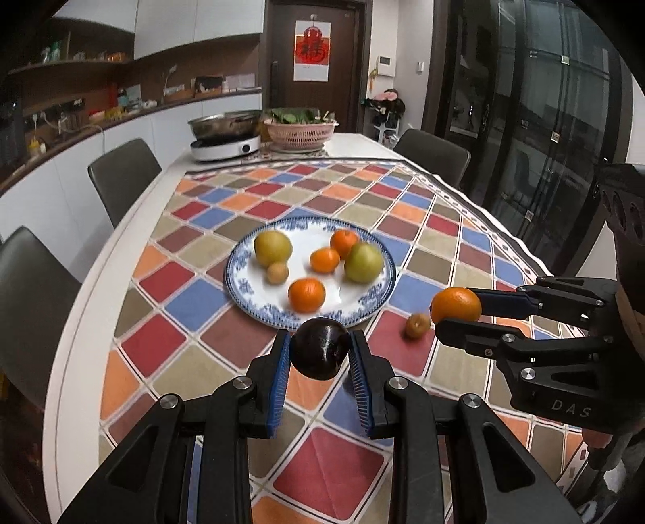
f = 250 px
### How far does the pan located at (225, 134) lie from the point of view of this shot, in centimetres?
around 64.4cm

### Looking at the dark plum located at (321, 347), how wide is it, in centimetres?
around 2.6cm

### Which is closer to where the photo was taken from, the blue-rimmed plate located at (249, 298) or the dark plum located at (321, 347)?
the dark plum

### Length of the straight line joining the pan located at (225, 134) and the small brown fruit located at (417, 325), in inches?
around 29.4in

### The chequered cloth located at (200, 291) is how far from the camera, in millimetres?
around 286mm

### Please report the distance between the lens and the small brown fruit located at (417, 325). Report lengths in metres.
around 0.236m

